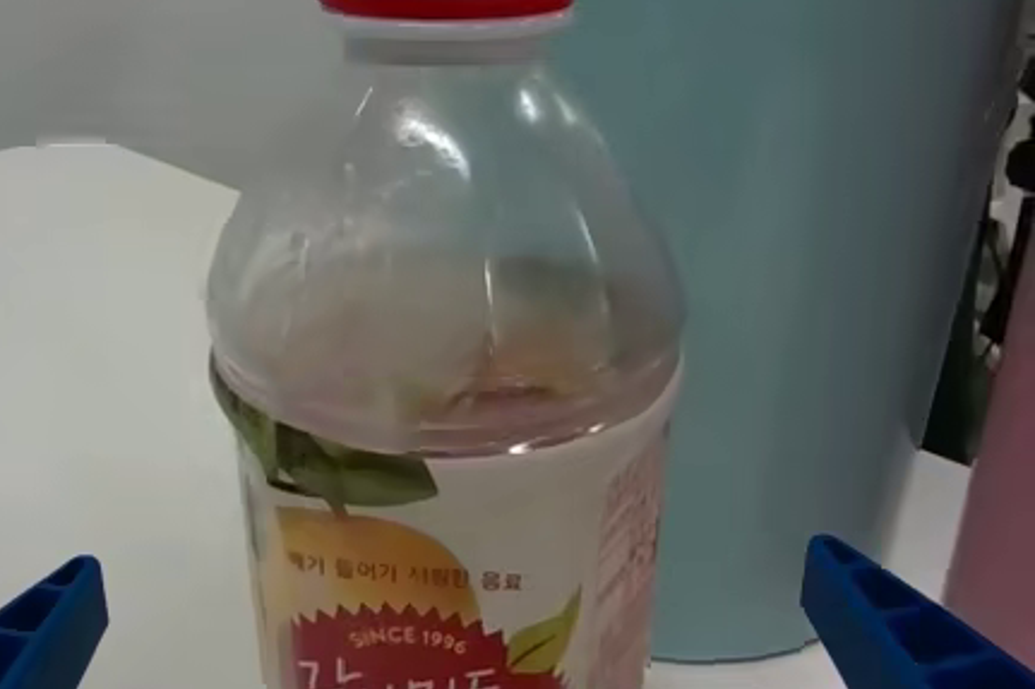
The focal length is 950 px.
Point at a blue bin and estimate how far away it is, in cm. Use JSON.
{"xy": [808, 30], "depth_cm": 18.4}
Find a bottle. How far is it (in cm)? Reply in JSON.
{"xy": [445, 361], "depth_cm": 10.8}
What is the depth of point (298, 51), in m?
1.548
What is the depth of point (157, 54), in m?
1.375
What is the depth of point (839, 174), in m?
0.199
